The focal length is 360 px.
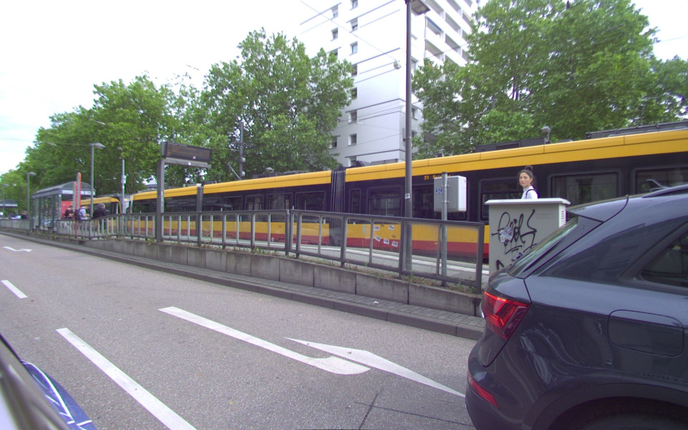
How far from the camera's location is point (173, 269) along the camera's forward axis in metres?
9.43

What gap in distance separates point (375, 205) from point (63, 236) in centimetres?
1729

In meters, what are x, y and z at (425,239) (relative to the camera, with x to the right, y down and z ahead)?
(2.82, 0.81, 11.57)

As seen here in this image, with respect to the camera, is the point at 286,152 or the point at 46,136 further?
the point at 46,136

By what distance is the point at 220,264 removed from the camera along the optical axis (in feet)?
28.5

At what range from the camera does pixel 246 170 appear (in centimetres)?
4113

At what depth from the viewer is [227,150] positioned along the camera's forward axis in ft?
126

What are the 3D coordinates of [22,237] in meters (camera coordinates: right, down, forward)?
(-23.33, 1.73, 26.33)

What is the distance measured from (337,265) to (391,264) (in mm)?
1003

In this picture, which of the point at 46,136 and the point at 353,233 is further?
the point at 46,136

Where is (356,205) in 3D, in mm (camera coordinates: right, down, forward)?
(715, -337, 14319)

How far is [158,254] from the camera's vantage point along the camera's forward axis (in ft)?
36.5

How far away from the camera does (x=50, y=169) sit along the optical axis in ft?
182

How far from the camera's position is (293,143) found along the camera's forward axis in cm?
4033

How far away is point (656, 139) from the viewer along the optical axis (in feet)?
26.2

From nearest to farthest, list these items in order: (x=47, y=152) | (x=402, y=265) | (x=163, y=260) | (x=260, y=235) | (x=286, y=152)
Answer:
(x=402, y=265) < (x=163, y=260) < (x=260, y=235) < (x=286, y=152) < (x=47, y=152)

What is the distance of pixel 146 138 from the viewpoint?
43.7 m

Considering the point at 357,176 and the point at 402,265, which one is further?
the point at 357,176

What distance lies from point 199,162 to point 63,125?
53.3 metres

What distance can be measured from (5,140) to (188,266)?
40.0 m

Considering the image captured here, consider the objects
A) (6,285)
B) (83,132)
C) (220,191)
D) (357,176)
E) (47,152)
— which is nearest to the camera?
(6,285)

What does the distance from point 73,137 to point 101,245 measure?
4235 centimetres

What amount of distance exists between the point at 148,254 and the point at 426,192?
9.89m
